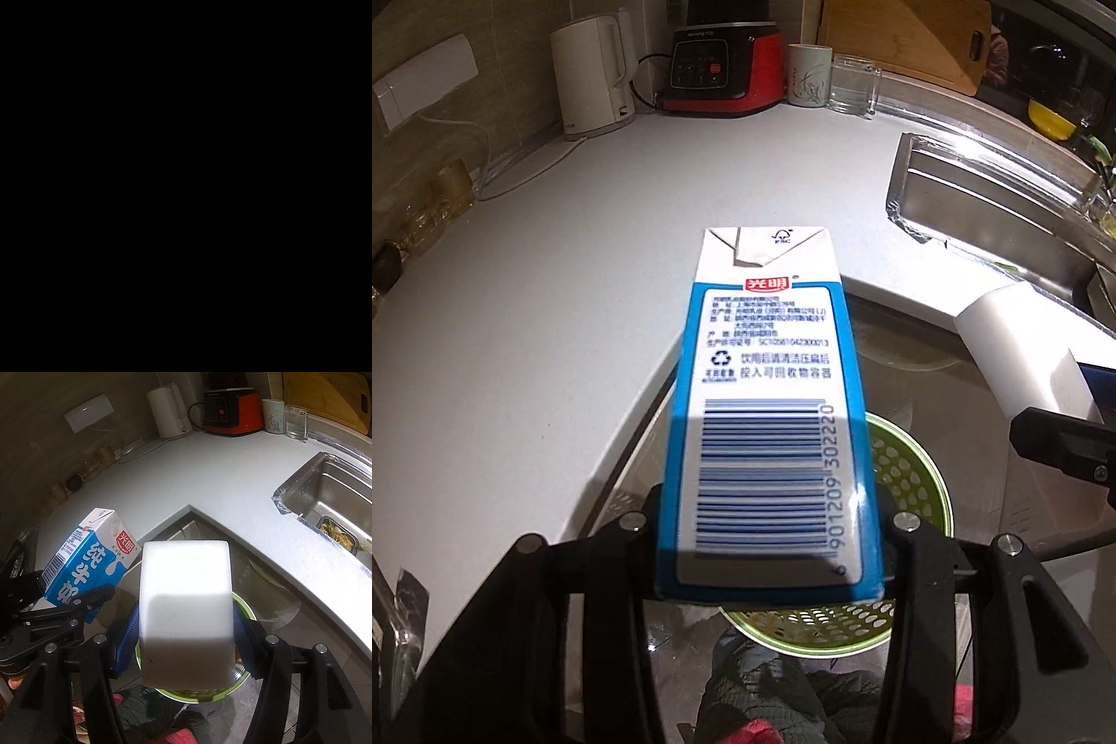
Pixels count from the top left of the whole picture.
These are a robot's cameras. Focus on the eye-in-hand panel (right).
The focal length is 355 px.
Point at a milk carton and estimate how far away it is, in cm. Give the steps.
Location: (769, 401)
Opposite edges: (670, 418), (864, 418)
Size in pixels = 864 − 670 = 194 px
Actual size ≈ 3.9 cm
Depth = focal length × actual size / size in pixels = 355 × 3.9 / 194 = 7.1 cm
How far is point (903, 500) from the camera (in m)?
0.394
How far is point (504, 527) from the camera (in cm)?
15.7
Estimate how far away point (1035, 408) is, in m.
0.092
